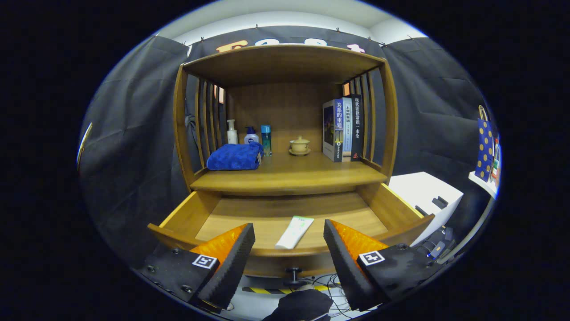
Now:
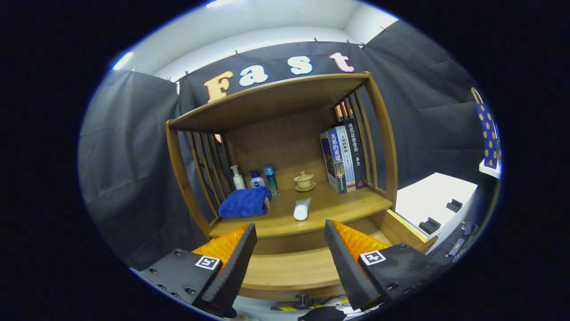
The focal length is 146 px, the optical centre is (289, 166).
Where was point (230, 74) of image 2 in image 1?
[245, 43]
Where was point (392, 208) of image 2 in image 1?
[386, 183]
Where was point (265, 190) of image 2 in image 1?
[259, 146]
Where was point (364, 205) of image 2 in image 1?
[358, 174]
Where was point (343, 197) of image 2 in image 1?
[337, 165]
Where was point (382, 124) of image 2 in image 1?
[388, 101]
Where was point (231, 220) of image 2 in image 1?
[218, 172]
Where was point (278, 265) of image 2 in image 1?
[262, 226]
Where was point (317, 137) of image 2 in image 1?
[320, 107]
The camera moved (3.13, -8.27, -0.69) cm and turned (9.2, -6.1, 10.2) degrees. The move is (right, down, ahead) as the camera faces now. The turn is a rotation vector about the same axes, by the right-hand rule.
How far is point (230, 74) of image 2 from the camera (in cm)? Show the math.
Same point in image 1: (245, 43)
Lens distortion: too large to triangulate
Estimated depth ~ 91.0 cm
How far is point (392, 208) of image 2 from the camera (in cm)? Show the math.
Same point in image 1: (386, 183)
Lens distortion: too large to triangulate
Estimated depth ~ 30.7 cm
